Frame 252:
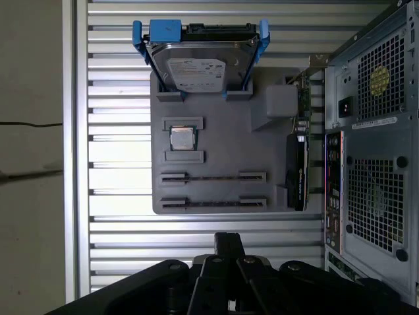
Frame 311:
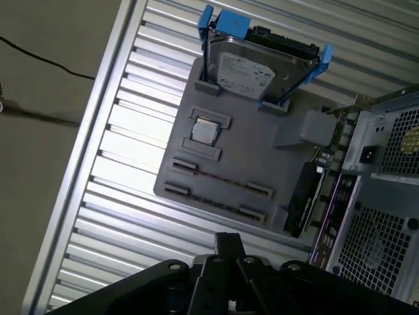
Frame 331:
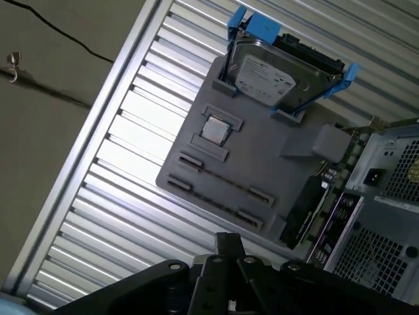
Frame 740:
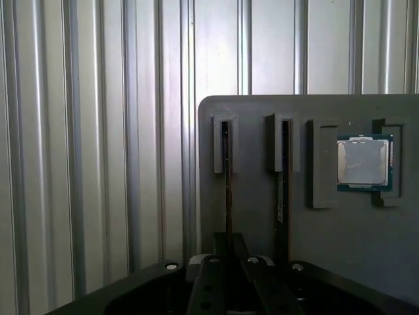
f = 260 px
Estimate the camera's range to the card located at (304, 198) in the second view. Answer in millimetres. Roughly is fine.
306 millimetres
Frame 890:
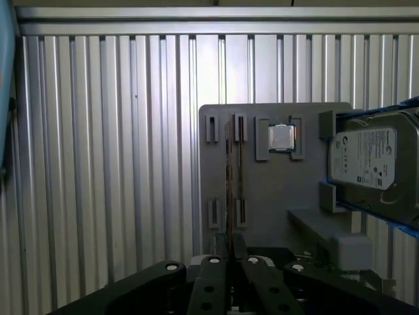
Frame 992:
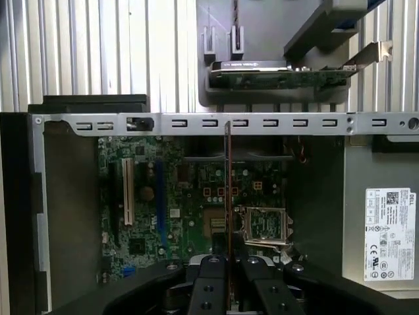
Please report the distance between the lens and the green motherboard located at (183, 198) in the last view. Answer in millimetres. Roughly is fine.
351 millimetres
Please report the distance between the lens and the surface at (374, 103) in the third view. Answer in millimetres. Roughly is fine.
381 millimetres
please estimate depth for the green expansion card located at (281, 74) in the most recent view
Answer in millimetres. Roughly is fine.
285 millimetres
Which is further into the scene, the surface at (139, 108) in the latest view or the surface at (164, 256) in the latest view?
the surface at (164, 256) in the latest view
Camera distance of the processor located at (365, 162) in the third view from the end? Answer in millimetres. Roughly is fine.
168 millimetres
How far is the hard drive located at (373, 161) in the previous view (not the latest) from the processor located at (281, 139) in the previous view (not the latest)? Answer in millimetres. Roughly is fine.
111 millimetres
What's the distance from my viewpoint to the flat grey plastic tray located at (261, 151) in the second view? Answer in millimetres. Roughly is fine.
371 millimetres
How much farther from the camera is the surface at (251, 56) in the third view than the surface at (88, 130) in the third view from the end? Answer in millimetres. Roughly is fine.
75 millimetres
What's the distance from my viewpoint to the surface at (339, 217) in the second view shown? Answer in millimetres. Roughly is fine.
337 millimetres
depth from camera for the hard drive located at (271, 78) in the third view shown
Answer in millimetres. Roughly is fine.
276 millimetres
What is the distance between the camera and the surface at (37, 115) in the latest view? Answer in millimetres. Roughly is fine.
191 millimetres
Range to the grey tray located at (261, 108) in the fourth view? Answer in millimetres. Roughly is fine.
174 millimetres
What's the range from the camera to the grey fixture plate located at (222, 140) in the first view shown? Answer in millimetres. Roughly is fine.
371 millimetres
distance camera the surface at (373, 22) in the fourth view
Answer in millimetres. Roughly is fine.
180 millimetres
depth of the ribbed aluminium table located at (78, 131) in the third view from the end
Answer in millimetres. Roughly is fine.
178 millimetres
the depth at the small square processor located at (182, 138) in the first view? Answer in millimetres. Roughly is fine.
362 millimetres
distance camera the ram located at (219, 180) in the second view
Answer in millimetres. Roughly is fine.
370 millimetres
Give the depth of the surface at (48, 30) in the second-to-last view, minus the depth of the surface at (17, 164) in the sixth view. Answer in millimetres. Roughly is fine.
151 millimetres
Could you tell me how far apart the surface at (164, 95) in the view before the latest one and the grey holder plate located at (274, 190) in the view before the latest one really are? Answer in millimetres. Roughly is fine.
195 millimetres
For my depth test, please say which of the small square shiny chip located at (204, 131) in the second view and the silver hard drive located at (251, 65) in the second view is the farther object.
the small square shiny chip
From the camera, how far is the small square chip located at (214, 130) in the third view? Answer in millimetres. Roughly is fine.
363 millimetres
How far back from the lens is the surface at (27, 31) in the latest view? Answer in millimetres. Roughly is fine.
346 millimetres
